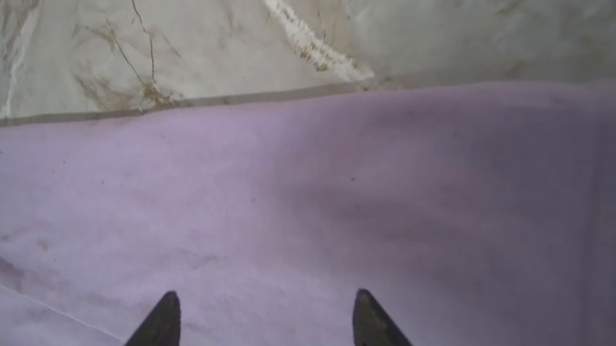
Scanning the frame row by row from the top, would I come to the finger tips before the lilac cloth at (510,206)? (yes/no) No.
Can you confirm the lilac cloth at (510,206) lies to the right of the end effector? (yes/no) yes
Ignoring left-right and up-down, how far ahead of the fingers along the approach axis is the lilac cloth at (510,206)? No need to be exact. Around 0.02 m to go.
